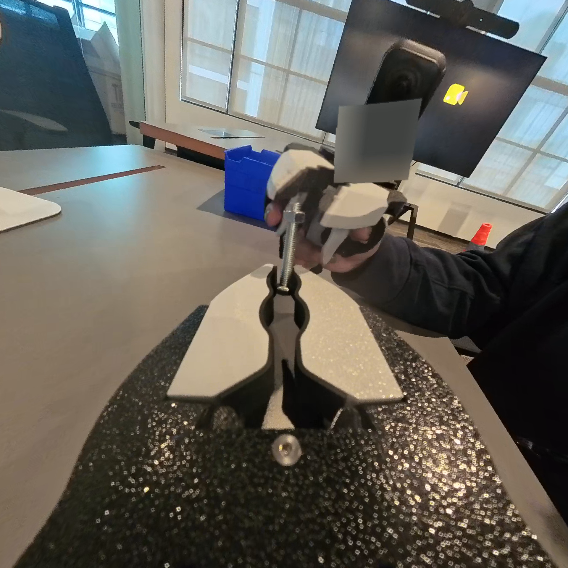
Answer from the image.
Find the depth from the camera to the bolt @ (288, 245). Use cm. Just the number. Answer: 11
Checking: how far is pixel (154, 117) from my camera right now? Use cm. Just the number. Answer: 344
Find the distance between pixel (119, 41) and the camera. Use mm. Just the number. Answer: 2914
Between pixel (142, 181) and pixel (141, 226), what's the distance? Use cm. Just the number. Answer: 22
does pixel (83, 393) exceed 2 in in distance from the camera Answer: Yes.
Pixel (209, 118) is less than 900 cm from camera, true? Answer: Yes.
